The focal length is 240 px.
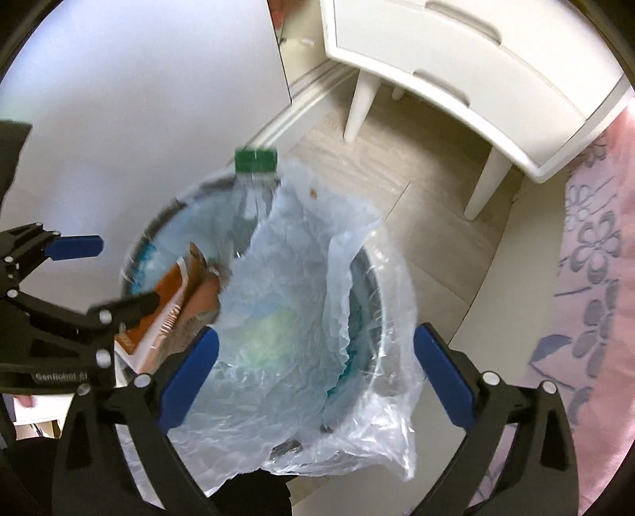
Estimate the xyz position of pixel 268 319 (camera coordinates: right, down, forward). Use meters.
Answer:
(-0.035, 0.043, 0.177)

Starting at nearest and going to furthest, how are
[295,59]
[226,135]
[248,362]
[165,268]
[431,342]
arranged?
[431,342], [248,362], [165,268], [226,135], [295,59]

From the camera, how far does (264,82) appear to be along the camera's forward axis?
366 mm

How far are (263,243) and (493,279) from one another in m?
0.48

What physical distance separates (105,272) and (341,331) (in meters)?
0.41

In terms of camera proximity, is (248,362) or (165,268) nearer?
(248,362)

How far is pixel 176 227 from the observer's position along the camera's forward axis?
0.693 ft

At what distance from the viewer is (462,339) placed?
0.39 metres

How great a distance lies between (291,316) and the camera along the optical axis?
0.600 ft

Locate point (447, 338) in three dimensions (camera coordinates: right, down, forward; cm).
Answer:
(28.3, 16.4, 45.0)

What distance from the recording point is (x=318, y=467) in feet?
0.47

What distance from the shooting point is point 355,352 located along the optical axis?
0.18 m

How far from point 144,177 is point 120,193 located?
4.7 cm

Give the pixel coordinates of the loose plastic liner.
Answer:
(301, 254)

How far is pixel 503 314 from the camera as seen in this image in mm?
285

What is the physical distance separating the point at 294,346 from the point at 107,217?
0.34m

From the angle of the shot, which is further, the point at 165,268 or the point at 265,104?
the point at 265,104

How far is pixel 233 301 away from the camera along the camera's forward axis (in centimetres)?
15.9
